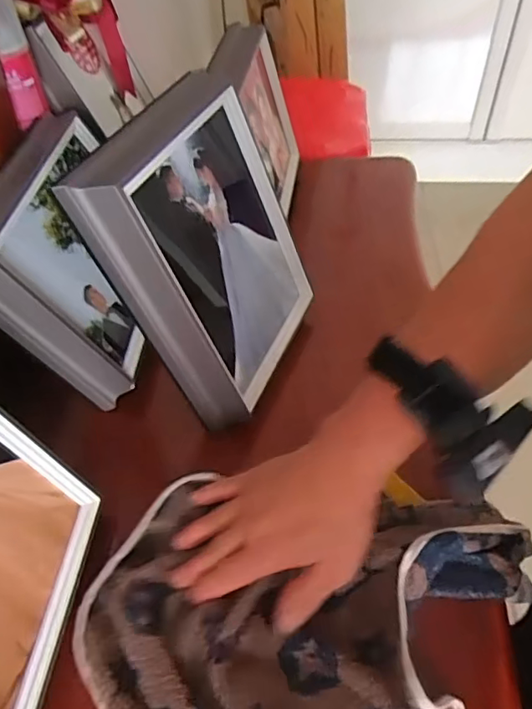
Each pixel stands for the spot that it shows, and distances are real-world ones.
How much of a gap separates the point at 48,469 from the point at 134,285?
13.6 cm

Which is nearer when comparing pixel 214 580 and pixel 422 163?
pixel 214 580

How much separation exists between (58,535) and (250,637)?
0.475ft

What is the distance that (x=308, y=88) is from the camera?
0.942m

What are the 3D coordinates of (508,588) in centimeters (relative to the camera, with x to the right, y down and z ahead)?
(16.6, 16.0, 37.2)

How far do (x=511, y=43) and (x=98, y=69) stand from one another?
1415mm

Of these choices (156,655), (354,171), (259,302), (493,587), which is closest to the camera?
(156,655)

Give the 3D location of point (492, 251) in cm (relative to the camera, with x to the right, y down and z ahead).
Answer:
(12.6, -5.7, 30.7)

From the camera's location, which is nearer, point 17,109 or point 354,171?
point 17,109

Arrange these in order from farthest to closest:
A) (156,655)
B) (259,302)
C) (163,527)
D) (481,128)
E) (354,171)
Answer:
(481,128) > (354,171) > (259,302) > (163,527) > (156,655)

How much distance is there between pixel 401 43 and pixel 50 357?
2.115 m

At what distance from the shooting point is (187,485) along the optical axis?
0.402 metres

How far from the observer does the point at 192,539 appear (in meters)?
0.389

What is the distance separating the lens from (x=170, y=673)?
1.082ft

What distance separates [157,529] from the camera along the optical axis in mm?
409

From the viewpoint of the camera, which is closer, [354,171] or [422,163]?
[354,171]

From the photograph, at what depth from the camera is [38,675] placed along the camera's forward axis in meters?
0.331

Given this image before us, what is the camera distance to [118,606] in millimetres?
358

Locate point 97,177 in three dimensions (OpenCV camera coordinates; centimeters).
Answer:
(-10.1, -10.6, 33.2)

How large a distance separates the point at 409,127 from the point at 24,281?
155.1 centimetres

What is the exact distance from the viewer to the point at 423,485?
415 mm

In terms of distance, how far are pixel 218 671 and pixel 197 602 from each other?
4.6 cm

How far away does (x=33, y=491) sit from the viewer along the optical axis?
0.359 metres
